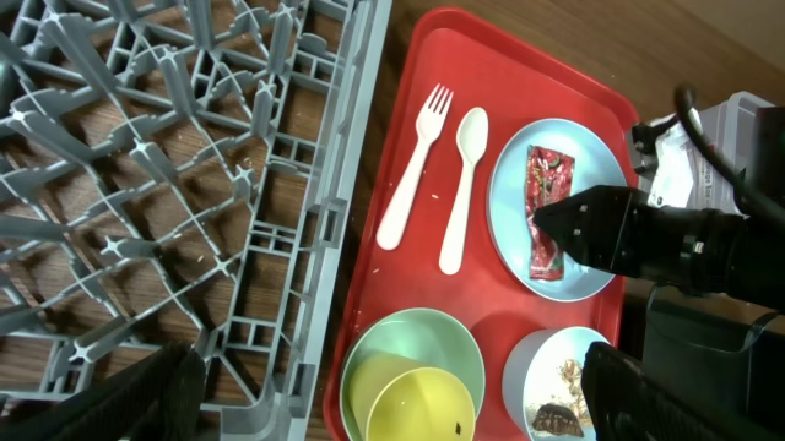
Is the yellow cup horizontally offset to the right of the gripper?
Yes.
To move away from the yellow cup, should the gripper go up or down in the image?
up
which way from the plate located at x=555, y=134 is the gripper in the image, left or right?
left
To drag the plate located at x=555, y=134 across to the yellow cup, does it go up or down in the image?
down
